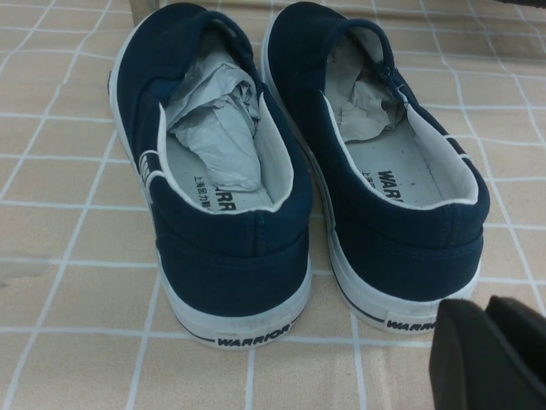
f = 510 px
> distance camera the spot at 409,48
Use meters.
0.430 meters, roughly.
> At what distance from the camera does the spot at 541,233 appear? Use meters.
0.288 meters.
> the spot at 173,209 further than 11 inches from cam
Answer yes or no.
no
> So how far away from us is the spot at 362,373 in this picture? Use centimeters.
I'd estimate 22.5 centimeters.
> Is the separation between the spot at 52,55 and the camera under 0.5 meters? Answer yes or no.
yes
